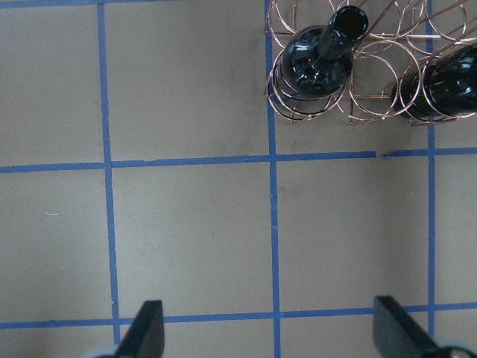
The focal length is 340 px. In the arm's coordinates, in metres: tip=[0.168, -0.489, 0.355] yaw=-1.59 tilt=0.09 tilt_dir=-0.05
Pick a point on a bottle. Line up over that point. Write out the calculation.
Bottle: at (449, 81)
Where the gripper would land: (248, 217)
Gap right in the picture ≈ 0.208 m
Gap up in the picture ≈ 0.157 m
Picture right, in the arm's axes = (cos(yaw), sin(yaw)) = (cos(-1.59), sin(-1.59)) = (-0.019, -1.000)
Picture up, in the arm's axes = (-sin(yaw), cos(yaw)) = (1.000, -0.019)
Move = gap right × picture right + gap up × picture up = 0.208 × (-0.019, -1.000) + 0.157 × (1.000, -0.019) = (0.153, -0.211) m
Goal = tip + move = (0.168, -0.489) + (0.153, -0.211) = (0.321, -0.700) m
Distance to move = √(0.153² + (-0.211)²) = 0.261 m
Lined up before moving (within 0.02 m)? 0.261 ≥ 0.02, so no
